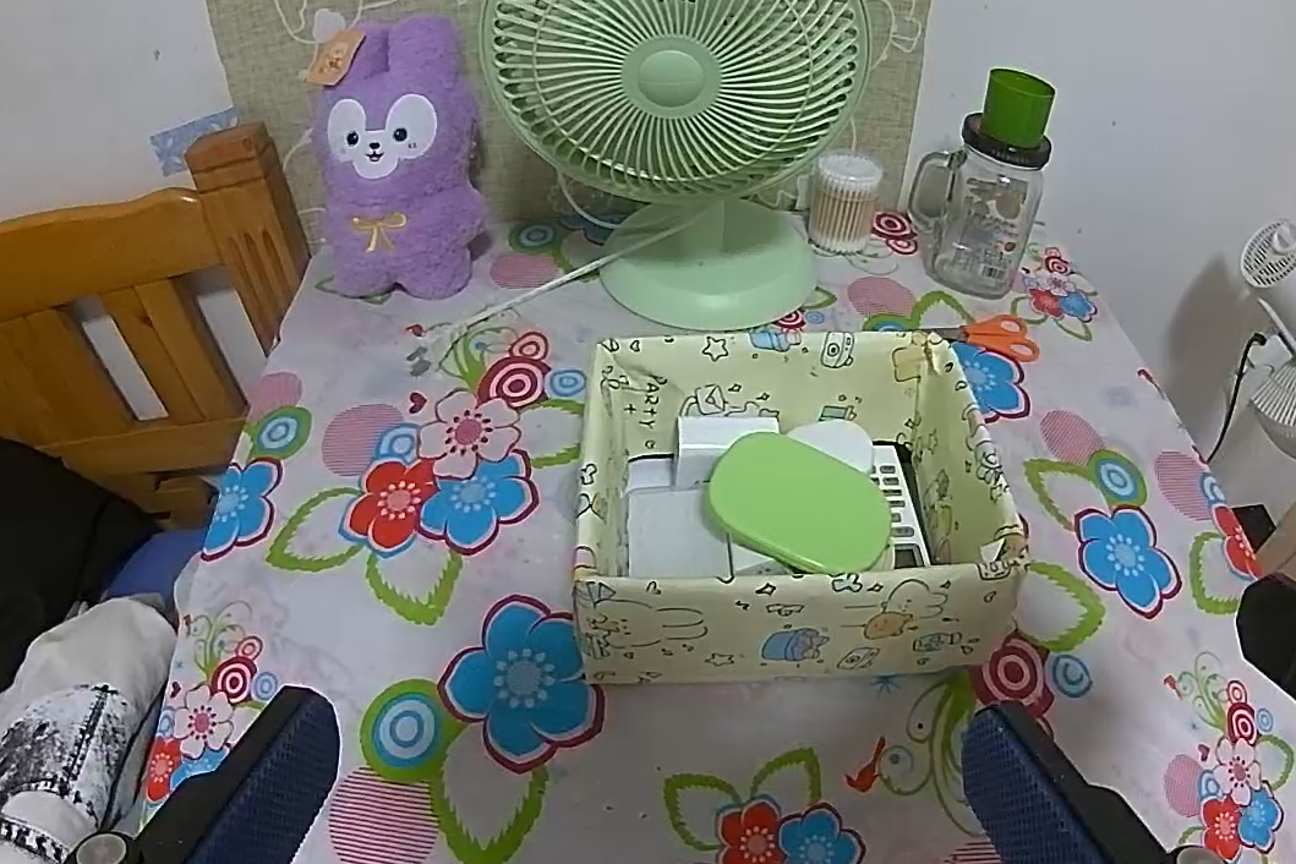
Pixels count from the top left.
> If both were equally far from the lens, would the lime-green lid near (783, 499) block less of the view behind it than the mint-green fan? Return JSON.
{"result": "yes"}
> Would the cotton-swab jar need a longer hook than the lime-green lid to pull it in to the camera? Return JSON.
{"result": "yes"}
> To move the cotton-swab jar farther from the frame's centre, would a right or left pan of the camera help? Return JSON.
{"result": "left"}
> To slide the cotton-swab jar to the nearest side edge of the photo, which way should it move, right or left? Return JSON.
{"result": "right"}
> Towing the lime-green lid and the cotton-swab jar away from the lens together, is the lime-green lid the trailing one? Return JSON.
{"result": "yes"}
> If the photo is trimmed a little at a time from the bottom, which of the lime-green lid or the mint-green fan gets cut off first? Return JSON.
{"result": "the lime-green lid"}
